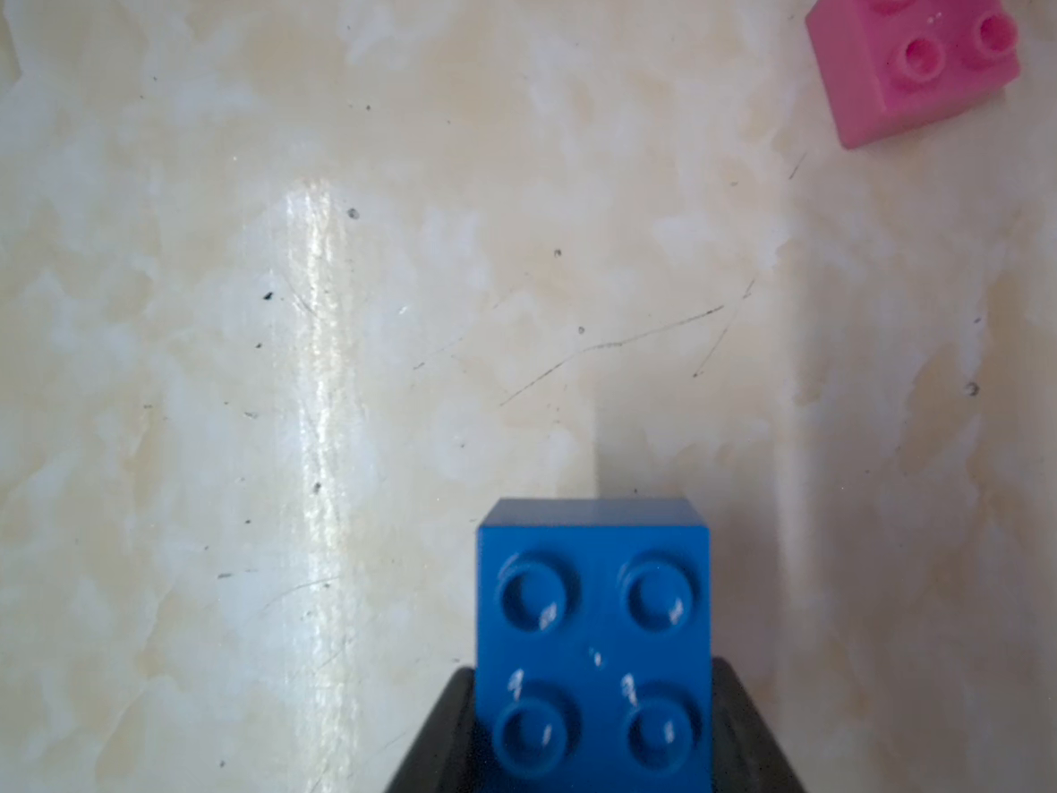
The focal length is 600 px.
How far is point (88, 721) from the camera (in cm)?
13.0
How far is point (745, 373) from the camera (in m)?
0.14
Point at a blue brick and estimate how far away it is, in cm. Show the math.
Position in the image: (594, 573)
Endpoints: (475, 705), (709, 706)
Apparent size = √((709 - 475)² + (706 - 705)²) = 234 px
Actual size ≈ 3.1 cm
Depth = focal length × actual size / apparent size = 600 × 3.1 / 234 = 7.9 cm
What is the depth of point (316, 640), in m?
0.13
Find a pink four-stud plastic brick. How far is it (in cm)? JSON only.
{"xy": [911, 29], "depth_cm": 12.5}
